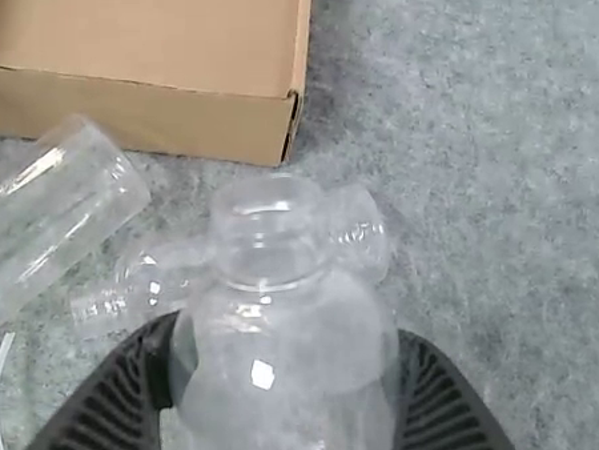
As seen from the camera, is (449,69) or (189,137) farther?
(449,69)

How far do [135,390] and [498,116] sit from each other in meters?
0.245

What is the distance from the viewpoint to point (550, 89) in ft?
1.023

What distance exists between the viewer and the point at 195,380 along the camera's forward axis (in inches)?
4.79

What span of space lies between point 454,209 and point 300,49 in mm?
103

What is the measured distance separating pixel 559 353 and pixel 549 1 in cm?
20.1

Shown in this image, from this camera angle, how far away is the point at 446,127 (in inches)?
11.51

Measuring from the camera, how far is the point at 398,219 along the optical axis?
10.53 inches

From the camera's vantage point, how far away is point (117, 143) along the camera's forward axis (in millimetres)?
258

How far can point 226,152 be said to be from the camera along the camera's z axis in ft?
0.853

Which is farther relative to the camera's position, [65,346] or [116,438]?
[65,346]

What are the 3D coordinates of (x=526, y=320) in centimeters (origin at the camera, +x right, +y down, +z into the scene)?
(9.7, 4.1, 25.6)

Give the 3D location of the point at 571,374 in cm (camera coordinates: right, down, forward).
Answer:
(11.3, 6.2, 24.8)

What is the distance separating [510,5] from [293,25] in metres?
0.124

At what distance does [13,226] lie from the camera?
0.237 meters

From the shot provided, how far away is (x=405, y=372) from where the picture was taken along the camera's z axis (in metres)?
0.117

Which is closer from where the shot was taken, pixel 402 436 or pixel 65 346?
pixel 402 436
